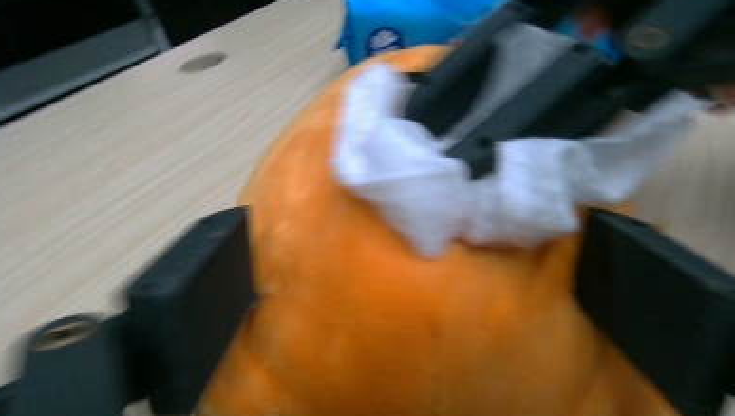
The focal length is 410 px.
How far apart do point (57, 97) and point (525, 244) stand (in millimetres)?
2120

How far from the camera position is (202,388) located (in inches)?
2.60

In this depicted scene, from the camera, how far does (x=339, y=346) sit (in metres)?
0.09

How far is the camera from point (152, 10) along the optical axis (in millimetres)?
1769

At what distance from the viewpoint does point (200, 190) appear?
0.27 metres

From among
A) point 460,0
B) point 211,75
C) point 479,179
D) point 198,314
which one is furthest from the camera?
point 211,75

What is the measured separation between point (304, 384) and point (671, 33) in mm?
100

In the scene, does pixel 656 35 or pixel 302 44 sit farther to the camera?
pixel 302 44

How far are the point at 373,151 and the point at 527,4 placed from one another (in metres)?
0.05

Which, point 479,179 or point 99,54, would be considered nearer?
point 479,179

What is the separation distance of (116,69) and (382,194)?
2.13 metres

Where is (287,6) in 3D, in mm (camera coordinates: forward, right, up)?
(560, -109, 275)

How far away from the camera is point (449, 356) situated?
8.3 centimetres

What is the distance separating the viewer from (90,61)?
1.73m

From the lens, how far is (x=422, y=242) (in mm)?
88

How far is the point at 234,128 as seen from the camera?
0.32m

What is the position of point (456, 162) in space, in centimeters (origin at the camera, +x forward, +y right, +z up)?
(8.5, 1.8, 0.9)

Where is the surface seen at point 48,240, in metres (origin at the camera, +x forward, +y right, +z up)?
(0.252, -0.192, -0.019)

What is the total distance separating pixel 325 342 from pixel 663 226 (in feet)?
0.58

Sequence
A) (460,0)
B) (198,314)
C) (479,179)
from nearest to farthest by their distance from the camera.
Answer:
(198,314) < (479,179) < (460,0)

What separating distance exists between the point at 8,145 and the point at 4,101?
165.4cm

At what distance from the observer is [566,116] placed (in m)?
0.09

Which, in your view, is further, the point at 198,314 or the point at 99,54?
the point at 99,54
